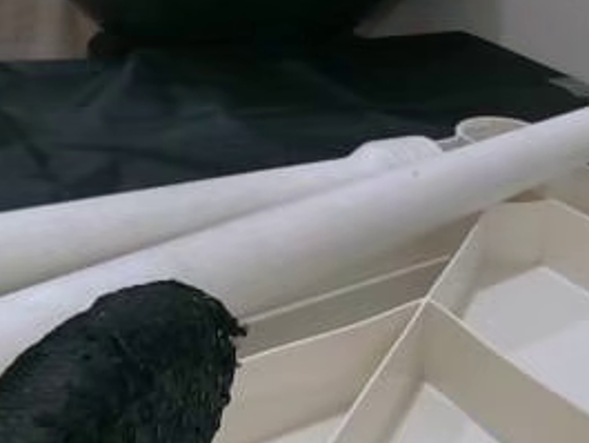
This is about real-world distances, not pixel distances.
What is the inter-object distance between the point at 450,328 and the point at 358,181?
0.078 m

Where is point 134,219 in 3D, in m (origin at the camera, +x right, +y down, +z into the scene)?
(-0.059, 0.000, 0.350)

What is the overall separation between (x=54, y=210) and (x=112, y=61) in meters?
0.355

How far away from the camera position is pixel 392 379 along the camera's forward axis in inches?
11.91

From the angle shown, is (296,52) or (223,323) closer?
(223,323)

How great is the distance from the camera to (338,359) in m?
0.310

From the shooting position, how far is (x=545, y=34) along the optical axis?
28.56 inches

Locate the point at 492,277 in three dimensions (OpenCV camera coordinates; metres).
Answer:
(0.089, 0.027, 0.392)

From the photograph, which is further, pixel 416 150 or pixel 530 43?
pixel 530 43

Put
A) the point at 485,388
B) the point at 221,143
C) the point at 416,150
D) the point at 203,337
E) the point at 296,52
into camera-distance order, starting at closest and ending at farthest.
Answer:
the point at 203,337 < the point at 485,388 < the point at 416,150 < the point at 221,143 < the point at 296,52

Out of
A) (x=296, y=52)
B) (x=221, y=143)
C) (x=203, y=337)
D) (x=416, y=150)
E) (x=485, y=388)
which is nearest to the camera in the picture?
(x=203, y=337)

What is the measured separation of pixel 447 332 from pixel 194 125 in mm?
276

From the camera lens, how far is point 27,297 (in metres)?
0.286

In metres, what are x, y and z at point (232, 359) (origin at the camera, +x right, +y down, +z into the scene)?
(-0.007, 0.017, 0.107)

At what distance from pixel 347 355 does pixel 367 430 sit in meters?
0.035

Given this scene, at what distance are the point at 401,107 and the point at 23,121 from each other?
236mm

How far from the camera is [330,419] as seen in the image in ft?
0.988

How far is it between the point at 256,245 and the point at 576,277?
0.157 meters

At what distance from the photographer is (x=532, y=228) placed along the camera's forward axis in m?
0.408

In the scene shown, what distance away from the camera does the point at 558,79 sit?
695 mm

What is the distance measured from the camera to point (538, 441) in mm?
280

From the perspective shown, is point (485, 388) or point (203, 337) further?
point (485, 388)

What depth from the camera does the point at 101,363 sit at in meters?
0.080
